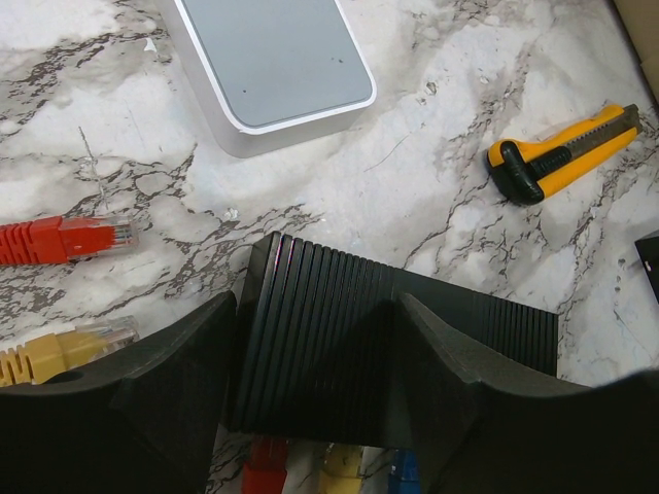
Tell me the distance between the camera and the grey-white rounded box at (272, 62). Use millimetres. 156 millimetres
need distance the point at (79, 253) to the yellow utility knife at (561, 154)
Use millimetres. 232 millimetres
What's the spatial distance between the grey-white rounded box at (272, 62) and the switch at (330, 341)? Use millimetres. 108 millimetres
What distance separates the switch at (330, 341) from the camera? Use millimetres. 137 millimetres
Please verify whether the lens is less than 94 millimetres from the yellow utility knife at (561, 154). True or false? false
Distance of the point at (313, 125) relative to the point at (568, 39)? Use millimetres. 229 millimetres
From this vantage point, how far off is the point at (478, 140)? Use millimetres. 224 millimetres
